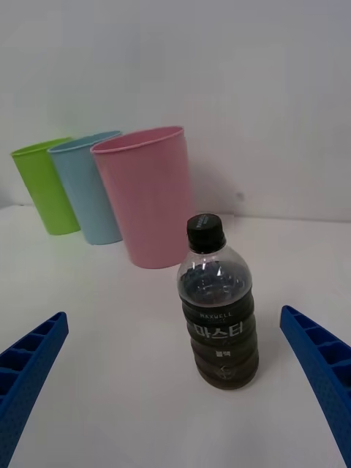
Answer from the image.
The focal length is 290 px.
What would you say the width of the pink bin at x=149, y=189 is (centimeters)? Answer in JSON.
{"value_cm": 13.7}
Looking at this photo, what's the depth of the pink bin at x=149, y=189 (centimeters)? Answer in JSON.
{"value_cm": 45.2}
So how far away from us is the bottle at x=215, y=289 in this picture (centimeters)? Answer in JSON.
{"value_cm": 23.9}
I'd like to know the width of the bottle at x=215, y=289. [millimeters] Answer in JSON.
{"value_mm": 63}
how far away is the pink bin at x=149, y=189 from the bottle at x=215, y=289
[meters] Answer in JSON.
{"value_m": 0.254}
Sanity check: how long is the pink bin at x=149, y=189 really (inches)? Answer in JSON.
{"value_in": 10.5}
